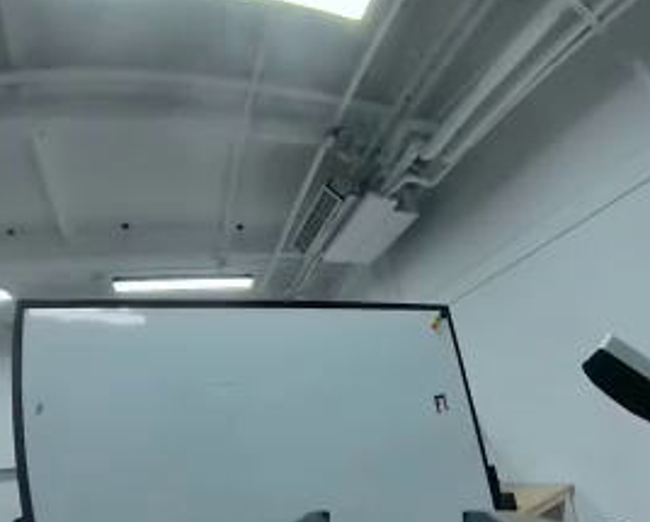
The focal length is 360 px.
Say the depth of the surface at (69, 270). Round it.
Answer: 3.41m
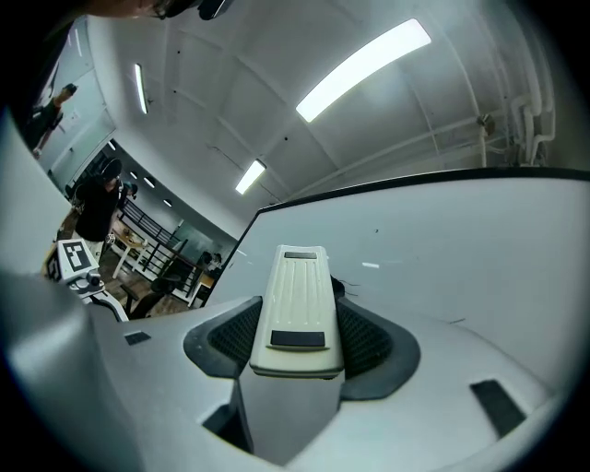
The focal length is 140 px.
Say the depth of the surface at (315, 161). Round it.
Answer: 2.48m
